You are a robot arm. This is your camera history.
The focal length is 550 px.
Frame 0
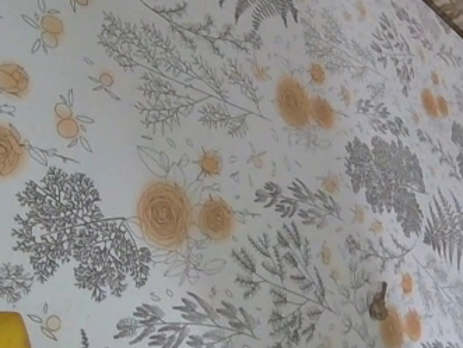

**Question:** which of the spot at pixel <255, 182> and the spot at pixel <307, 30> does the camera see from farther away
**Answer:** the spot at pixel <307, 30>

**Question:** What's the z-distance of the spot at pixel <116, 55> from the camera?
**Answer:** ~13.5 in

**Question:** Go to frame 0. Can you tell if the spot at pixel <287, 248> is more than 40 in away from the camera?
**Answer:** nope

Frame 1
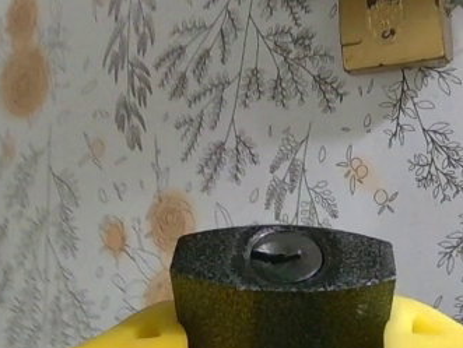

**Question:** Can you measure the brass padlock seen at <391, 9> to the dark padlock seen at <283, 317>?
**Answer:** ~5.9 in

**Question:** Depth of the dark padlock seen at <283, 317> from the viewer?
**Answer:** ~3.0 in

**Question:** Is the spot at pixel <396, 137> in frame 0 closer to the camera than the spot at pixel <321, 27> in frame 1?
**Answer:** nope

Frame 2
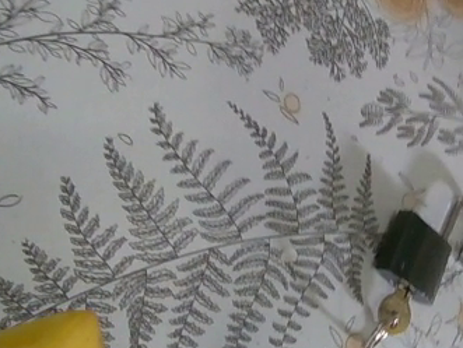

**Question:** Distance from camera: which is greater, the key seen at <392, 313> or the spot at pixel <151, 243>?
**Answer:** the key seen at <392, 313>

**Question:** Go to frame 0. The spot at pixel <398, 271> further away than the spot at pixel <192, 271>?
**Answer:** yep

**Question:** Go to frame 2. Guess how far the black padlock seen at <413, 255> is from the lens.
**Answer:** ~8.6 in

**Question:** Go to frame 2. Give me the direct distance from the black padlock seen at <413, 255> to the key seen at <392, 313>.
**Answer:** ~1.1 in

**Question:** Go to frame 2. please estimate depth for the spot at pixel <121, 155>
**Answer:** ~7.0 in

